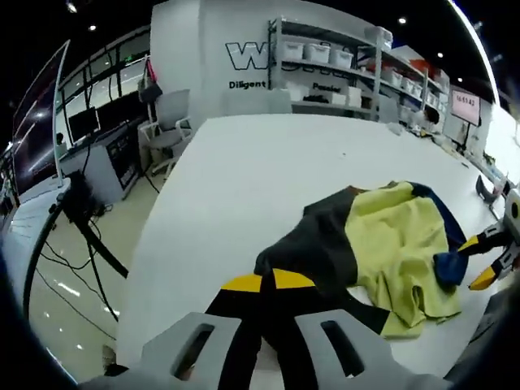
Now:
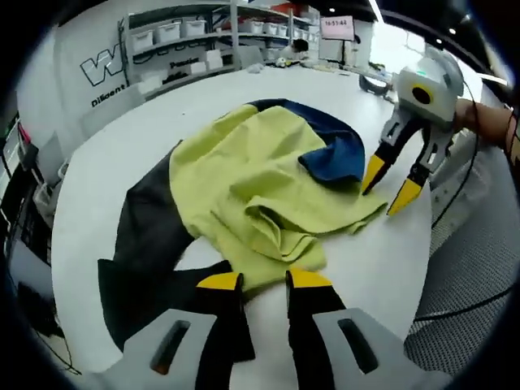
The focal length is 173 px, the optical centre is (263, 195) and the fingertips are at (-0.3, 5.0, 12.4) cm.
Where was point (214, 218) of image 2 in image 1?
[382, 279]
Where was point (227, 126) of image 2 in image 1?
[394, 198]
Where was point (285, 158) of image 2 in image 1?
[426, 250]
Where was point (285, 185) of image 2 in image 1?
[426, 274]
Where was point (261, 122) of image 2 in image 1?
[418, 209]
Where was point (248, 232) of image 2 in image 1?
[399, 300]
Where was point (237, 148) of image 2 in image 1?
[399, 224]
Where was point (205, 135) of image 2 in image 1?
[380, 198]
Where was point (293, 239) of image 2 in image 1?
[417, 314]
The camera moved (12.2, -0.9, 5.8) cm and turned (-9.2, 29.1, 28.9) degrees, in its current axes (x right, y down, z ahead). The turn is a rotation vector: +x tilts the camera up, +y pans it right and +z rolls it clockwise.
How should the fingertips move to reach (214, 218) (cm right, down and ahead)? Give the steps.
Match in image 1: (382, 279)
Lens distortion: too large to triangulate
Estimated depth ≈ 17.0 cm
Right of the camera ≈ -5.0 cm
Down from the camera ≈ 2.4 cm
Offset = (right, down, depth) − fingertips = (-5.0, 2.4, 17.0) − (-0.3, 5.0, 12.4) = (-4.7, -2.6, 4.6) cm
Would closing now pinch that exact spot? no
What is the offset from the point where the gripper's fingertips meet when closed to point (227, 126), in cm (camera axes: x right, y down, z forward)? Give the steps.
Match in image 1: (394, 198)
Lens distortion: too large to triangulate
Estimated depth ≈ 27.3 cm
Right of the camera ≈ -6.1 cm
Down from the camera ≈ -11.7 cm
Offset = (right, down, depth) − fingertips = (-6.1, -11.7, 27.3) − (-0.3, 5.0, 12.4) = (-5.8, -16.7, 14.9) cm
Would closing now pinch that exact spot? no
